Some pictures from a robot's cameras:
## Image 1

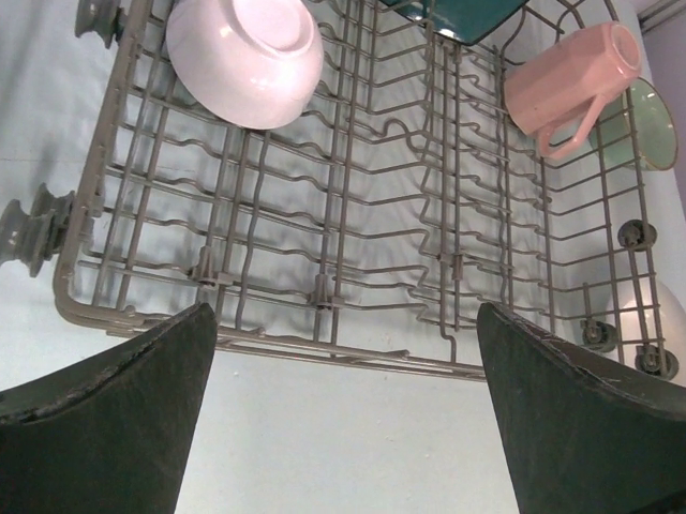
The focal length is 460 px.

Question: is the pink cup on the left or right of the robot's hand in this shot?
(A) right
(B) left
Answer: (A)

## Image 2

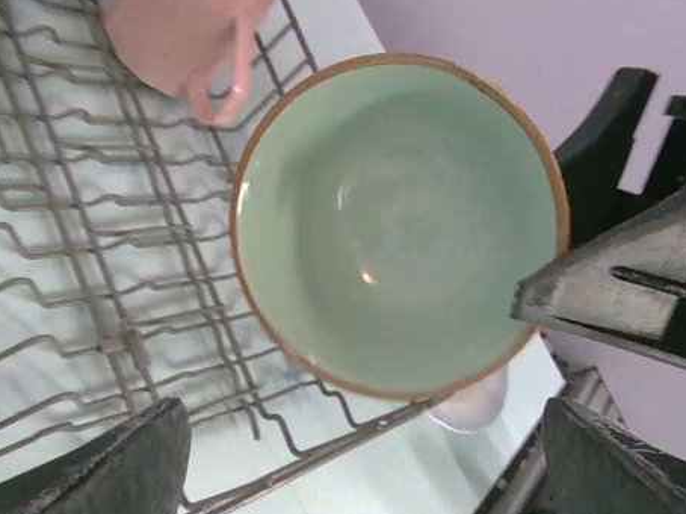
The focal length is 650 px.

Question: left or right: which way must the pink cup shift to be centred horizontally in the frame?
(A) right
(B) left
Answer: (A)

